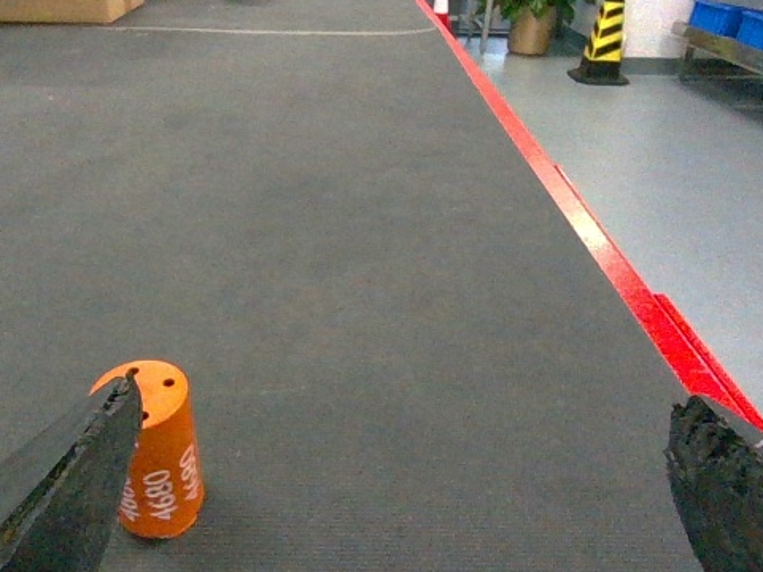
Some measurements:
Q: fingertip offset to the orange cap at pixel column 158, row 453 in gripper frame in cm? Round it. 8 cm to the left, then 15 cm down, then 12 cm forward
